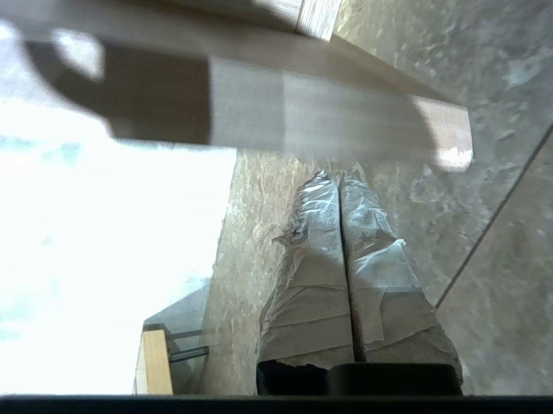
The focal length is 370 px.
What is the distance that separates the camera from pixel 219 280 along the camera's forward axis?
73.5 centimetres

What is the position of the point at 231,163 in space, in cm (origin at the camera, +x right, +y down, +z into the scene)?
(-7.8, -7.5, 65.3)

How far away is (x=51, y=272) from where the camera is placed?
0.656m

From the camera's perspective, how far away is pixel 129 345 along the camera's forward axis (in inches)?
32.72

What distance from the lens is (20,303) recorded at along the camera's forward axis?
0.671 metres

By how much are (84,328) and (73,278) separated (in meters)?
0.140

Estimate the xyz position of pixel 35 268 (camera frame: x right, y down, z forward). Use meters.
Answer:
(-0.397, 0.102, 0.641)

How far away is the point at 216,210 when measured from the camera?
0.698 m

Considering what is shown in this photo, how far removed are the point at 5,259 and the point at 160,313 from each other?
30.0cm

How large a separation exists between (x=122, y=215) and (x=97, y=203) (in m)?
0.044

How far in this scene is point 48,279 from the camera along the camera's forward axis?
66.2 cm

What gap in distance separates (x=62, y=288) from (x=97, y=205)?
0.191 meters

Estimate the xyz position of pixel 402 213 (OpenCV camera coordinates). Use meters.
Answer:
(0.096, 0.005, 0.277)

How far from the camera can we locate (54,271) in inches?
25.88

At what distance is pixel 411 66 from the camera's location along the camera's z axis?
0.268 m

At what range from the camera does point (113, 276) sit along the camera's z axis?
70.5 cm
